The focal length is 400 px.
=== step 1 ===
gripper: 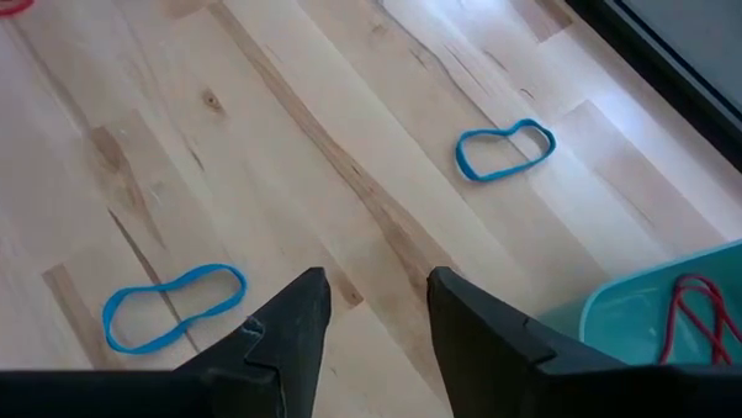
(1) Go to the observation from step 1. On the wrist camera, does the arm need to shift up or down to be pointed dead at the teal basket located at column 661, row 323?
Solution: down
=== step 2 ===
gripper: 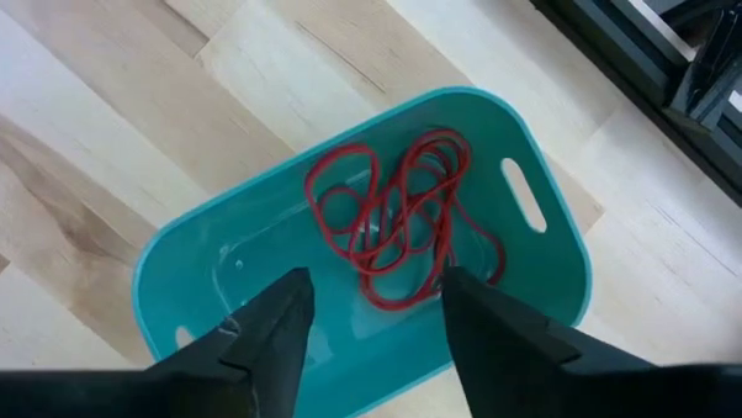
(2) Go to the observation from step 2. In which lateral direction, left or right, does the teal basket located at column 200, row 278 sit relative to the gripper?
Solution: left
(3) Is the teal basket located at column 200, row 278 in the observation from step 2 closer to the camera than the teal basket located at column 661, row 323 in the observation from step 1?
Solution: yes
